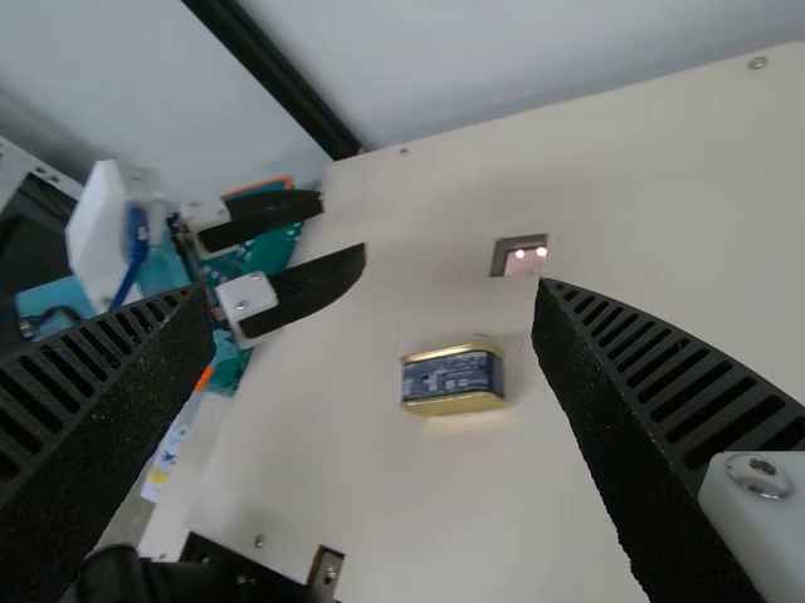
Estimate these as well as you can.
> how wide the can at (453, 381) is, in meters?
Approx. 0.065 m.
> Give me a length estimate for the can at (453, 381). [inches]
Approx. 3.8 in.
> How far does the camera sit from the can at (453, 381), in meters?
Approx. 0.451 m.
